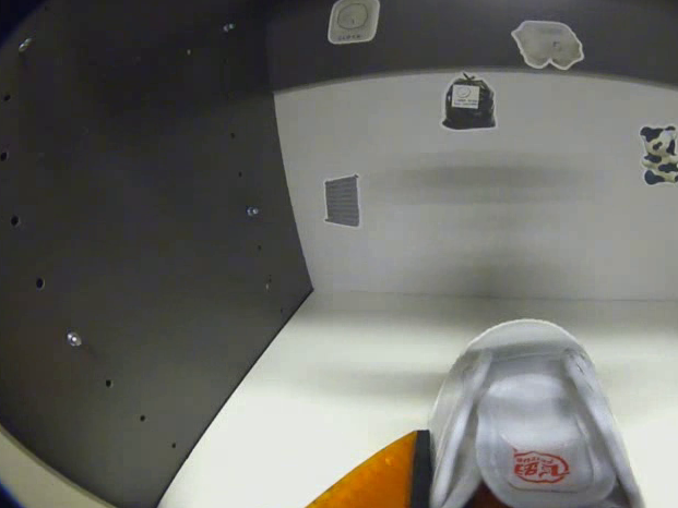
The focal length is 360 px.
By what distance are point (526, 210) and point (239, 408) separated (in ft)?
0.842

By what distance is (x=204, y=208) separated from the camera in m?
0.211

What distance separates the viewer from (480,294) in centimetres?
27.6

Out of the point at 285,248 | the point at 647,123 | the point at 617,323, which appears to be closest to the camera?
the point at 647,123

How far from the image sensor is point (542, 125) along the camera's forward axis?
0.187 metres

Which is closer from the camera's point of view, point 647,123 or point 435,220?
point 647,123

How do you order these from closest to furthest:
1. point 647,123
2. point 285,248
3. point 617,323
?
point 647,123, point 617,323, point 285,248

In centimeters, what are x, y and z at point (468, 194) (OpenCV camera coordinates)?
(9.2, -5.0, 23.6)

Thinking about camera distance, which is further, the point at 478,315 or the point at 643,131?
the point at 478,315

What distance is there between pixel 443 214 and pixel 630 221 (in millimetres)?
145

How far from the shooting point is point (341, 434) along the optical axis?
17.7 centimetres

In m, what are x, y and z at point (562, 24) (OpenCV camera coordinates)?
(0.124, -0.173, 0.142)

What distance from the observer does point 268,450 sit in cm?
17.3

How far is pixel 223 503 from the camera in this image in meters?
0.139

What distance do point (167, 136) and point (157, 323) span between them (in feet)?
0.377

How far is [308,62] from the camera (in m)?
0.229

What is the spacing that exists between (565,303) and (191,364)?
0.931 feet

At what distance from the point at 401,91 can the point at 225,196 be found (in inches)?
5.62

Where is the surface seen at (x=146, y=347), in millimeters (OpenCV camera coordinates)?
(-109, 53, 164)

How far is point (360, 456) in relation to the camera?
15.9cm

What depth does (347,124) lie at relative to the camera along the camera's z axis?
0.803 feet

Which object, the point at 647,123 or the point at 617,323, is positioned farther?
the point at 617,323

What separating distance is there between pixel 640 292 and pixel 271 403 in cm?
30.6
